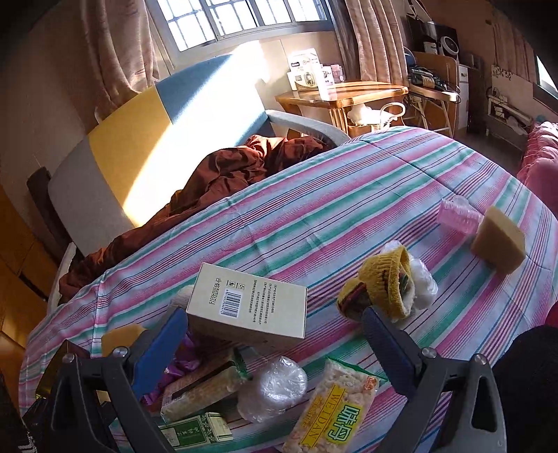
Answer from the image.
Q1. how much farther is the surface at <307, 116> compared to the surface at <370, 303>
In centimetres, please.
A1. around 92.6 cm

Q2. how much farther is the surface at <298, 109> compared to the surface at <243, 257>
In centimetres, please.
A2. around 76.1 cm

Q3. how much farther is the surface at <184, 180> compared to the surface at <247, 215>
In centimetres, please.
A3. around 48.3 cm

